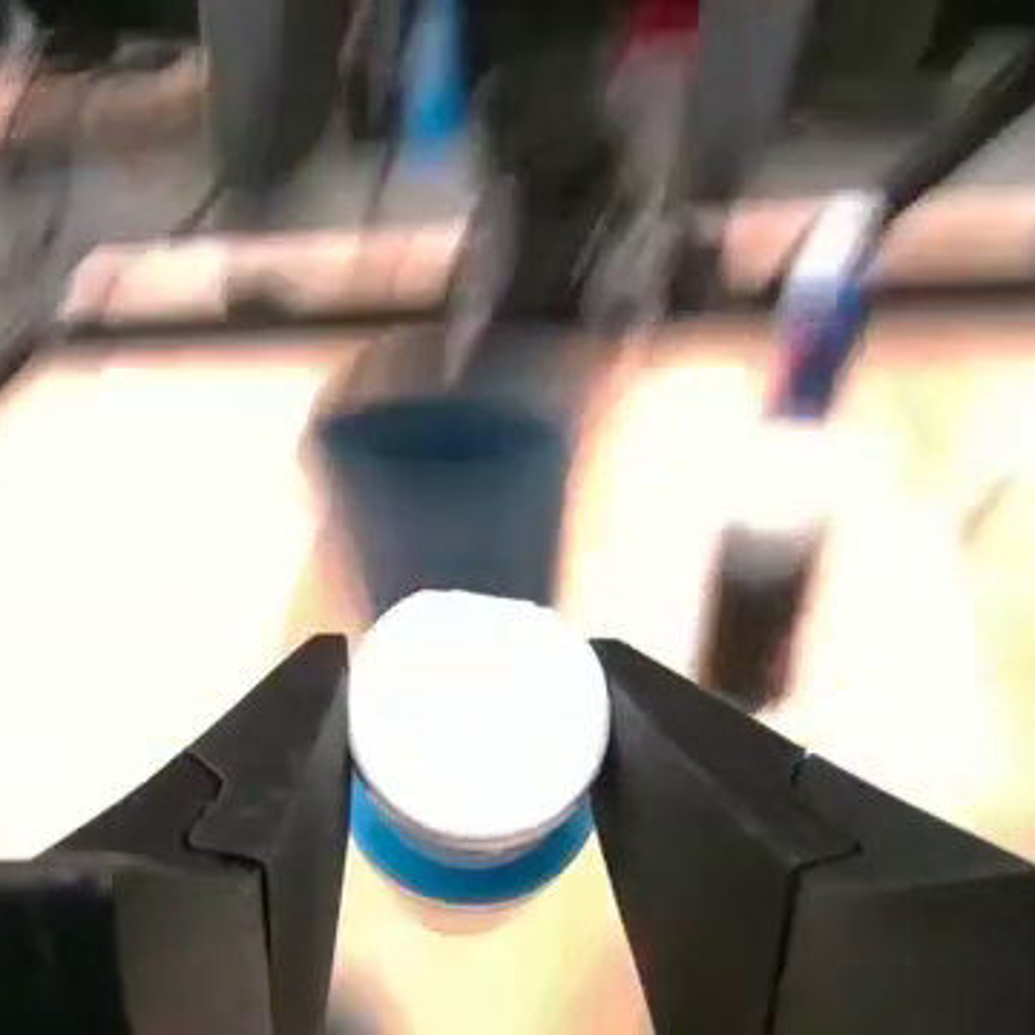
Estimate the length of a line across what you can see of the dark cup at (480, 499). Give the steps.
Actual size ≈ 6.8 cm
Edge pixels: (335, 512), (564, 493)
Apparent size = sqrt((564 - 335)^2 + (512 - 493)^2) = 230 px
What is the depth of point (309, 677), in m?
0.093
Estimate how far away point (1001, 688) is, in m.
0.338
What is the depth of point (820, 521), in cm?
28.9
